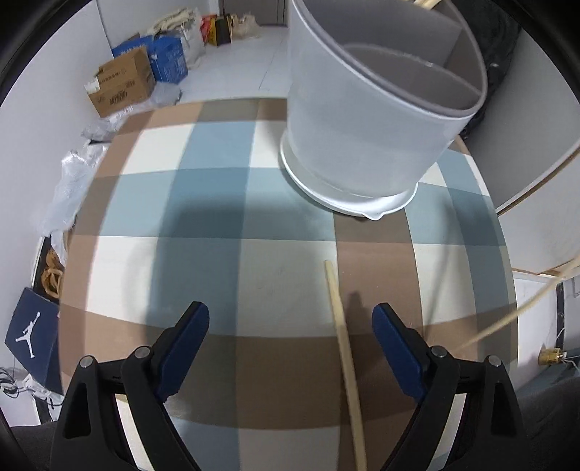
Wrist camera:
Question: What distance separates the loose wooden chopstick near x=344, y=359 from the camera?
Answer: 12.3 cm.

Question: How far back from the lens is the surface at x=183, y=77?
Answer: 87.4 cm.

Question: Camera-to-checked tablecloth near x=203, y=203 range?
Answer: 15.5 cm.

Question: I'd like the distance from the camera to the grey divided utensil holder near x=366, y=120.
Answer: 7.9 cm.

